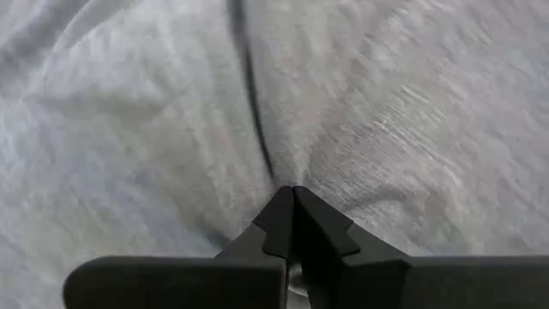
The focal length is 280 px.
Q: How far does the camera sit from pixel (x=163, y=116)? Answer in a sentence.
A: The scene depth at pixel (x=163, y=116) is 11.2 cm.
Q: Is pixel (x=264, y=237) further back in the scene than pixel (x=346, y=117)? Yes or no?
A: no
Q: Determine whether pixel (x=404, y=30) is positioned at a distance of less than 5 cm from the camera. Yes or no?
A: no
